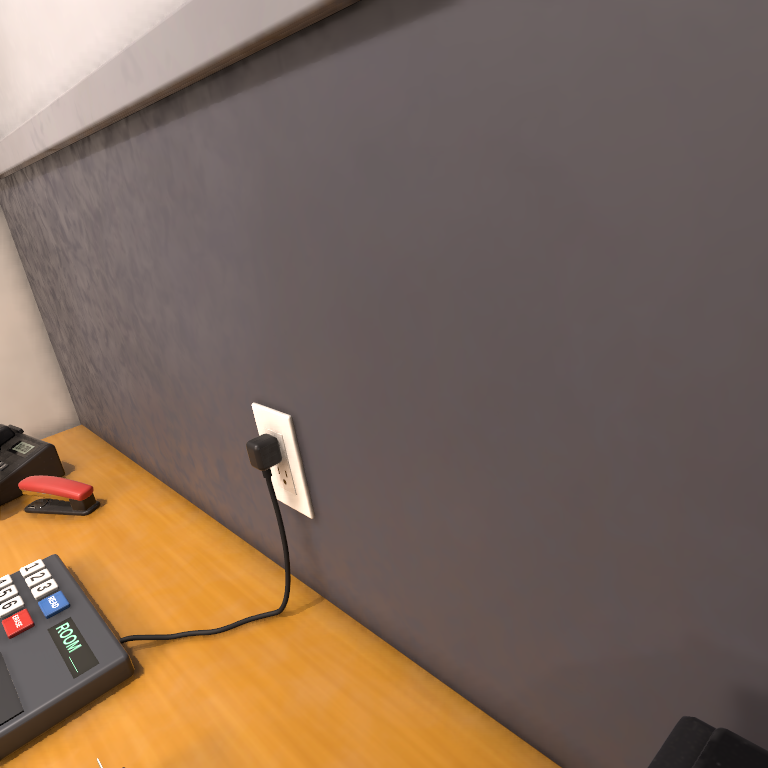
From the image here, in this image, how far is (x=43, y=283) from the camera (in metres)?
1.236

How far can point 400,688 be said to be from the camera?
1.870 feet

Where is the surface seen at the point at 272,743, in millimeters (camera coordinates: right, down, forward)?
(-100, 323, 536)

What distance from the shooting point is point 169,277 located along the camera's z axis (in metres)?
0.728

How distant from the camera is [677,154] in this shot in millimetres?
260

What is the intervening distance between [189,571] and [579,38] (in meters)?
0.756

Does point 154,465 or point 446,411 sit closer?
point 446,411

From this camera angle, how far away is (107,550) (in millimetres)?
886

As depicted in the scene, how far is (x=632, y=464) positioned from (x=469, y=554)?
0.592 ft

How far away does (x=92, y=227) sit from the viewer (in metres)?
0.879

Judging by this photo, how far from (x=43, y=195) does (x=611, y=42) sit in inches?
40.29

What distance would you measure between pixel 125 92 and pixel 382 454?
0.445m

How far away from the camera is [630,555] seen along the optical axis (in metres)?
0.353

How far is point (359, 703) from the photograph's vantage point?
0.561 meters

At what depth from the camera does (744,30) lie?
0.746 feet

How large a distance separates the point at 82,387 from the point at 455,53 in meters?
1.215

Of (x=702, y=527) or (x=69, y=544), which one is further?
(x=69, y=544)

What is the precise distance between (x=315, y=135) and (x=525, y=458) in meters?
0.273

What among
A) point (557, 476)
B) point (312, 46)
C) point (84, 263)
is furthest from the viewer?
point (84, 263)

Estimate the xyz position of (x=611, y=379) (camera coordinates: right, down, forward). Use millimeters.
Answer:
(123, -2, 322)

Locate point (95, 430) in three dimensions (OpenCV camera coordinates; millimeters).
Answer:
(-655, 106, 1356)

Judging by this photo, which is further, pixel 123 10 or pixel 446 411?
pixel 123 10

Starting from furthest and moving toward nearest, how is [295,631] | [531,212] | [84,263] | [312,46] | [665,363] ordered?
1. [84,263]
2. [295,631]
3. [312,46]
4. [531,212]
5. [665,363]
